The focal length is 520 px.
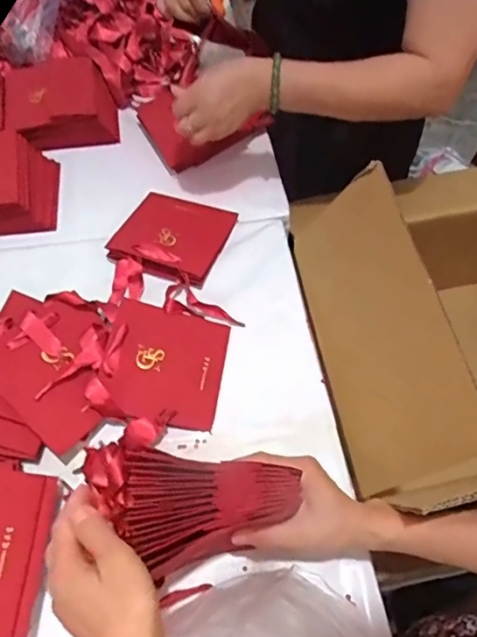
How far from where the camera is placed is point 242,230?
2.434 feet

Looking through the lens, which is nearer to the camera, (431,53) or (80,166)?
(431,53)

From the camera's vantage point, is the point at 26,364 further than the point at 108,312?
No

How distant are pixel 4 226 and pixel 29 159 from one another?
11.0 cm

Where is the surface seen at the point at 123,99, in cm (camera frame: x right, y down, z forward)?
(-19.1, -36.6, 86.9)

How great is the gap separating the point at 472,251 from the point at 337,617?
2.091 ft

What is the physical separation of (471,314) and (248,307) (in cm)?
46.8

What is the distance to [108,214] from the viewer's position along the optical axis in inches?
30.16

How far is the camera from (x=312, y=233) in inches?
26.80

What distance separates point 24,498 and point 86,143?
0.55 m

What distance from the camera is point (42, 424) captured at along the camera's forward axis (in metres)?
0.55

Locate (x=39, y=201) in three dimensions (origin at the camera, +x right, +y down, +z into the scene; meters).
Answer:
(-0.281, -0.165, 0.741)

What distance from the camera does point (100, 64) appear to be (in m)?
0.85

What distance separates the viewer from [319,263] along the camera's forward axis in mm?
658

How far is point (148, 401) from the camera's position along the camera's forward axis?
582mm

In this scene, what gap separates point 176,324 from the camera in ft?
2.08

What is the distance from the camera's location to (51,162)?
81.0 cm

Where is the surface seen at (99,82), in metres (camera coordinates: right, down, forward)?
(-0.225, -0.382, 0.842)

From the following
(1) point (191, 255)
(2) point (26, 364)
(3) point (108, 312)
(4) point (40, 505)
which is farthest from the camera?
(1) point (191, 255)

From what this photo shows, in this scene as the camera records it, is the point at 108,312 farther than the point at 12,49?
No

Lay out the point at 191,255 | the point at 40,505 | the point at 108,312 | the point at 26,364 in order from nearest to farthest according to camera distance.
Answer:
1. the point at 40,505
2. the point at 26,364
3. the point at 108,312
4. the point at 191,255

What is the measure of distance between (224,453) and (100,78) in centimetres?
63.7

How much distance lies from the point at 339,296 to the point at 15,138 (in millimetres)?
515
